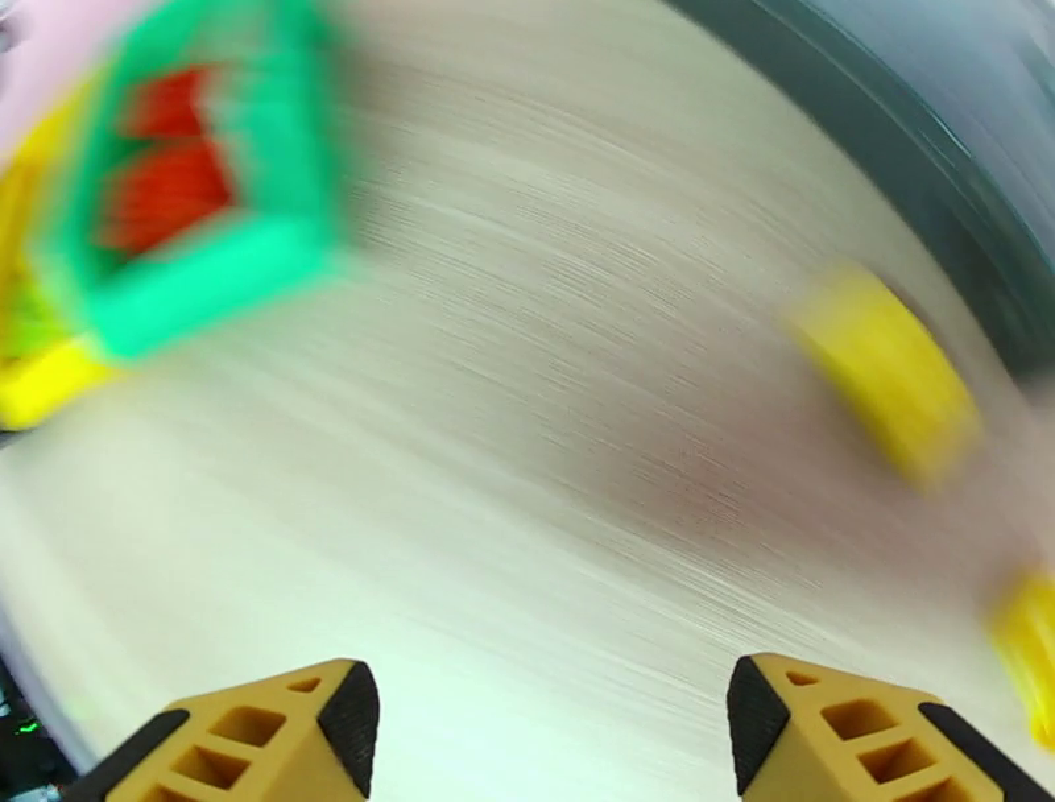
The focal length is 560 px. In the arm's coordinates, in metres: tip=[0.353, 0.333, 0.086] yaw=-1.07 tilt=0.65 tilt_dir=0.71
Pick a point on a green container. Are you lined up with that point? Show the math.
Green container: pixel (284, 152)
Going straight down, the gripper lands at: (591, 612)
Error right in the picture ≈ -0.090 m
Error up in the picture ≈ 0.140 m
Picture right, in the arm's axes = (cos(yaw), sin(yaw)) = (cos(-1.07), sin(-1.07)) = (0.480, -0.877)
Picture up, in the arm's axes = (-sin(yaw), cos(yaw)) = (0.877, 0.480)
Move = error right * picture right + error up * picture up = -0.090 * (0.480, -0.877) + 0.140 * (0.877, 0.480) = (0.080, 0.146) m
Target = tip + move = (0.353, 0.333) + (0.080, 0.146) = (0.433, 0.479) m
Length of the move = sqrt(0.080^2 + 0.146^2) = 0.166 m
Lined up (within 0.02 m)? 0.166 >= 0.02, so no
